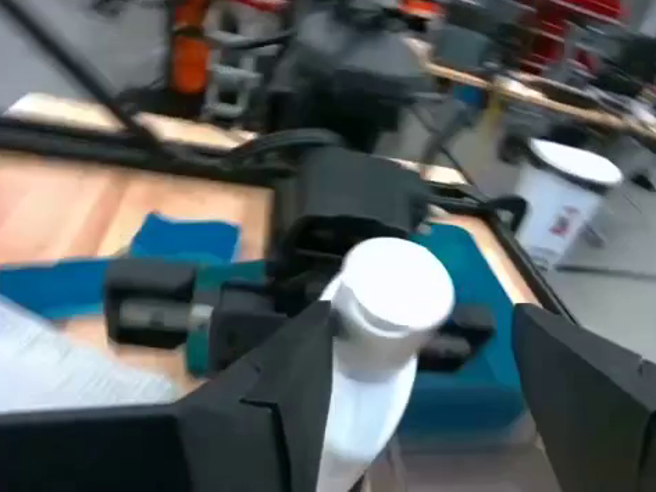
Query: Find the left/right offset of the white cap at (389, 287) relative to the tips of the gripper. Give it in millimetres.
Result: Left by 10mm
Query: Let me know the depth of the white cap at (389, 287).
A) 159mm B) 106mm C) 238mm D) 70mm
Result: B
